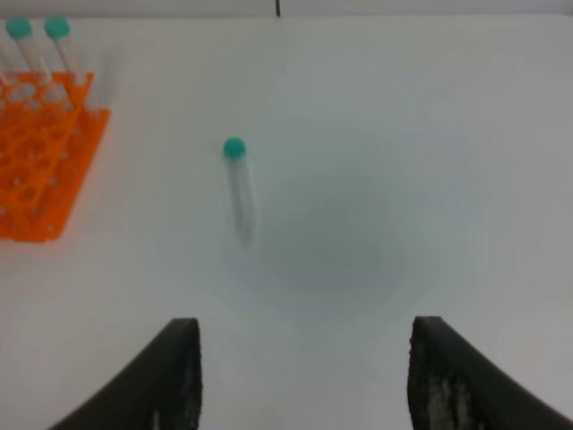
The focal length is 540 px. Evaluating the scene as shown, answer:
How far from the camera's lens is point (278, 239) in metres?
0.43

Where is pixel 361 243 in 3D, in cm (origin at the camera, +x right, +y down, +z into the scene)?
(6.0, 2.0, 42.5)

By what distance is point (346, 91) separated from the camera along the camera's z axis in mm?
535

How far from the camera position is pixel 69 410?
0.36 meters

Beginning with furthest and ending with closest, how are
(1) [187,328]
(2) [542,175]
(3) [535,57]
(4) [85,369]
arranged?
(3) [535,57]
(2) [542,175]
(4) [85,369]
(1) [187,328]

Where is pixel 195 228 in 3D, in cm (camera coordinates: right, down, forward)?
(-7.3, 0.9, 44.1)

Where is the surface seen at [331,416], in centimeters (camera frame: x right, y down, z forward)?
(3.0, 12.6, 34.7)

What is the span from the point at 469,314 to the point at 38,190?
0.33m

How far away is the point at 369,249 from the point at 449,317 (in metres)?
0.08

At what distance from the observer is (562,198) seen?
441 millimetres

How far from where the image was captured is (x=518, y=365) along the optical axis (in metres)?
0.36

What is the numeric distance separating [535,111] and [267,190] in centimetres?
26.1

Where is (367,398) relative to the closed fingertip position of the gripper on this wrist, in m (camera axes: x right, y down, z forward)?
(0.049, 0.086, 0.233)

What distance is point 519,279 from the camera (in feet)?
1.31

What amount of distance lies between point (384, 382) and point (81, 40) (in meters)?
0.50

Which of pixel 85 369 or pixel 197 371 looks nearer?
pixel 197 371

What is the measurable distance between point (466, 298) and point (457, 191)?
0.10 meters

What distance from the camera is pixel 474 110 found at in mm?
509

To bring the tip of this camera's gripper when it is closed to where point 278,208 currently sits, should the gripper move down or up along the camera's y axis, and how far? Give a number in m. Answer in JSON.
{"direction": "up", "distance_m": 0.039}

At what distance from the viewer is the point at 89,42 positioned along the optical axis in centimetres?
61.0

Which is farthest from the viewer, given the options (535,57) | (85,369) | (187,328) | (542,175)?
(535,57)

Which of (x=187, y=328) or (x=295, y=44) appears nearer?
(x=187, y=328)

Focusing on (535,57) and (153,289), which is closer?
(153,289)

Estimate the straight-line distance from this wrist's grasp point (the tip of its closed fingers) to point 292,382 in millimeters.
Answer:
254

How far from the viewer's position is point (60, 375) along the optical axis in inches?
14.65

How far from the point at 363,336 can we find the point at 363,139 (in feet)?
0.64

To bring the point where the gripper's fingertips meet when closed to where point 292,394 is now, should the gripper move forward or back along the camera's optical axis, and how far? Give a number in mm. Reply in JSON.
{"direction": "forward", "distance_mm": 236}
